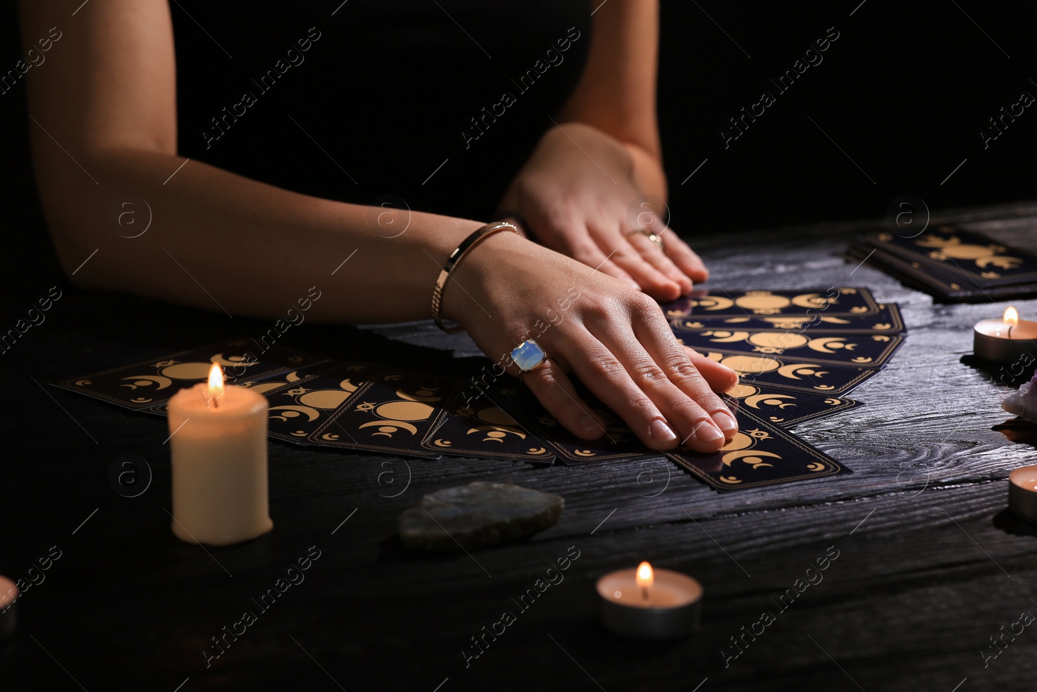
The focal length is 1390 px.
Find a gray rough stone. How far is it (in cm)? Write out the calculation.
Position in the image: (477, 515)
Opposite edges: (398, 526), (564, 505)
Size in pixels = sqrt((564 - 398)**2 + (526 - 505)**2) = 167 px
Real size ~ 6.3 cm
Distance = focal length * real size / size in pixels = 1390 * 6.3 / 167 = 52.4 cm
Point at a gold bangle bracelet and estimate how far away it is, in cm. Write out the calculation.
Position in the image: (454, 264)
Opposite edges: (433, 318), (489, 223)
Size in pixels = sqrt((489 - 433)**2 + (318 - 223)**2) = 110 px
Real size ~ 5.5 cm
Distance = focal length * real size / size in pixels = 1390 * 5.5 / 110 = 69.5 cm
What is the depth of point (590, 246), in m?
0.841
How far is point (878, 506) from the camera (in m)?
0.538
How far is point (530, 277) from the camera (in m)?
0.659
